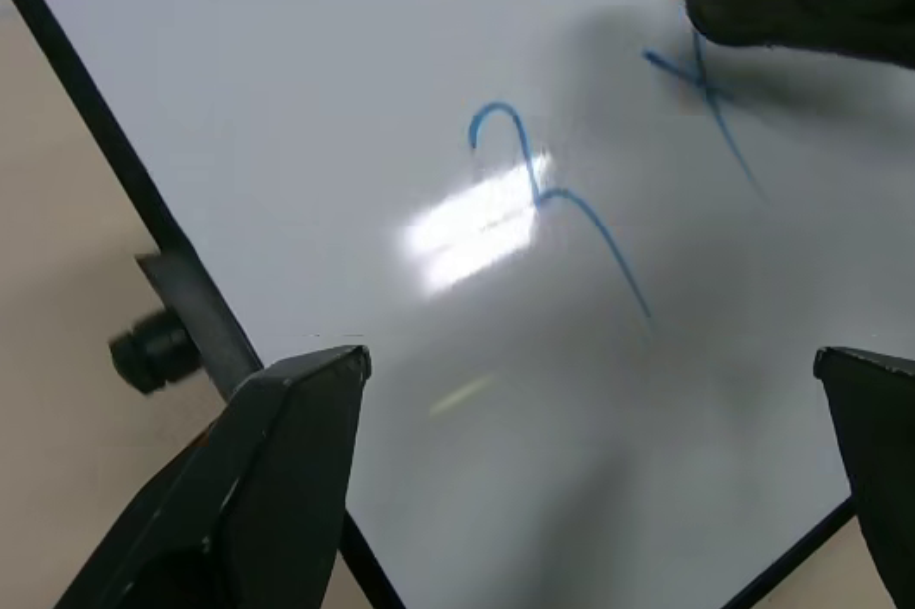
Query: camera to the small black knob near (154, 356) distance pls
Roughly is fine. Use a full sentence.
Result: Measured from the camera, the small black knob near (154, 356) is 5 in away.
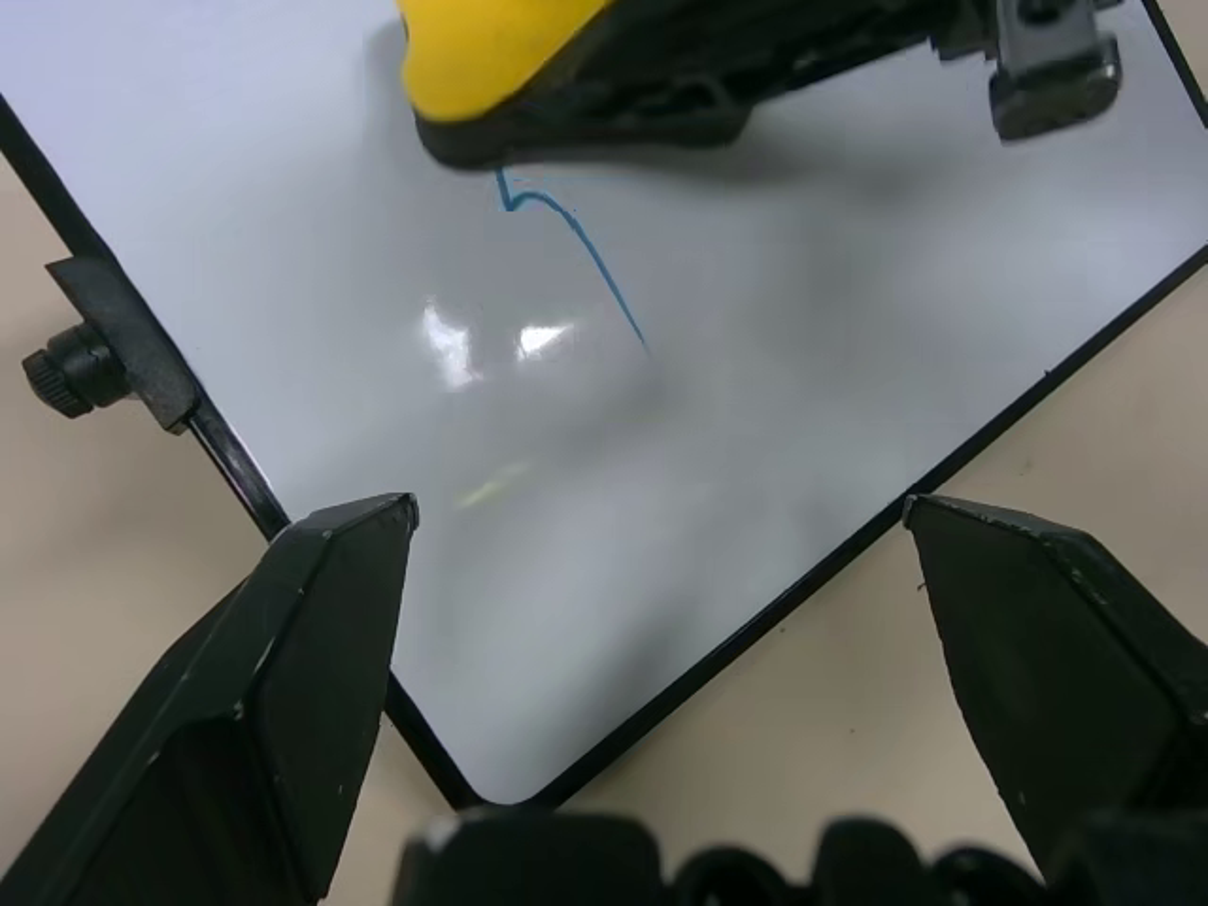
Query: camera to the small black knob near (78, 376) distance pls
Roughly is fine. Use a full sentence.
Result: Measured from the camera, the small black knob near (78, 376) is 5 in away.
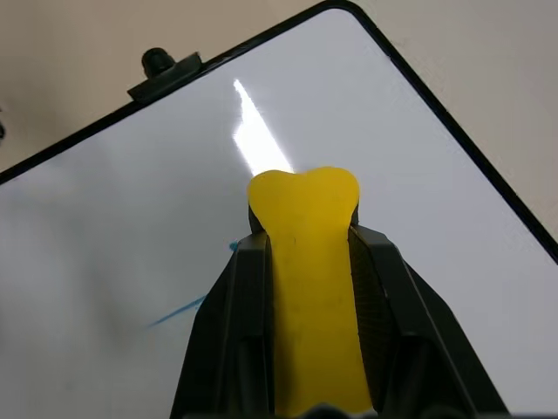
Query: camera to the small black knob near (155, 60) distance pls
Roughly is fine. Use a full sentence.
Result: Measured from the camera, the small black knob near (155, 60) is 6 in away.
